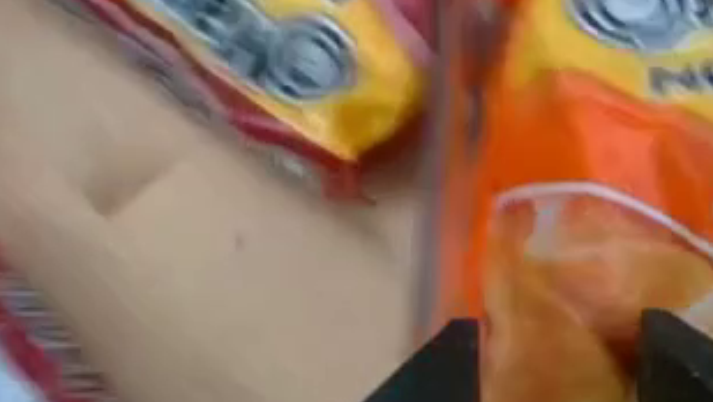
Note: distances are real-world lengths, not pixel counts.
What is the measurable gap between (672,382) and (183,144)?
154mm

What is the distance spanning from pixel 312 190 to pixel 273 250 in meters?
0.02

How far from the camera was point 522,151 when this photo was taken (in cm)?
11.7

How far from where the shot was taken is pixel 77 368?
178mm

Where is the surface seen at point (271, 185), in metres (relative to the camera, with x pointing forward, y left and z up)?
(0.201, 0.021, 0.004)

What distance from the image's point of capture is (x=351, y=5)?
17.3 cm

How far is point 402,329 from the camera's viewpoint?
18.4 cm

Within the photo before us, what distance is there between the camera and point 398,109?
0.17 meters

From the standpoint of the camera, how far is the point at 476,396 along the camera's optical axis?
8.2cm

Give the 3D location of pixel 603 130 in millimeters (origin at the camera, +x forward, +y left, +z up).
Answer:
(110, -38, 11)

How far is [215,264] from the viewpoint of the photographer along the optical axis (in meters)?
0.20

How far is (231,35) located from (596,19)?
91 mm

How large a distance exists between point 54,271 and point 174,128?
1.84 inches

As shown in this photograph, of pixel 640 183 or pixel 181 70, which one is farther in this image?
pixel 181 70

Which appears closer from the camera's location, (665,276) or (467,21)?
(665,276)

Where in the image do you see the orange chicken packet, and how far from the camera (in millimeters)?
(554, 363), 104 millimeters

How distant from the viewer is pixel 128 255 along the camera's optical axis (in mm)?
201
